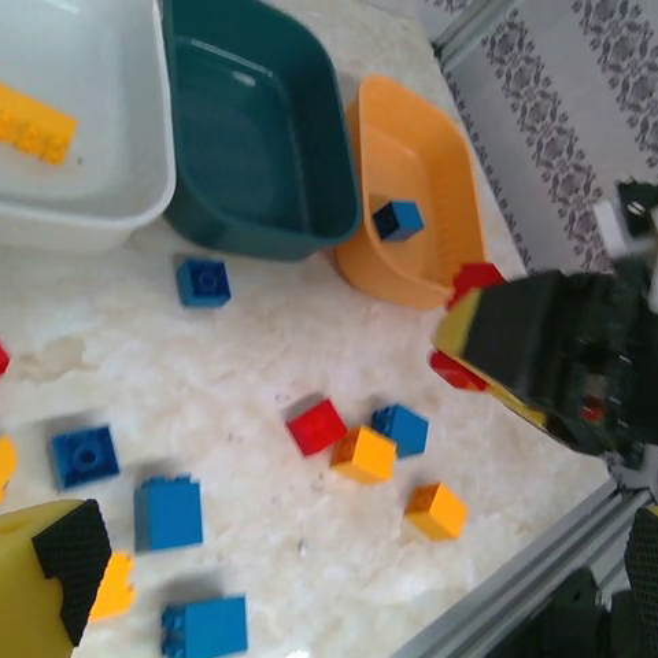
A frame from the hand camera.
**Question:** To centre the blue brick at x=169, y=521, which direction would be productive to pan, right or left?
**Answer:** Left

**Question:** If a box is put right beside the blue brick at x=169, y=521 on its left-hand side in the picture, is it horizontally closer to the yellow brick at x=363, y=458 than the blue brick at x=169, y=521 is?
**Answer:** No

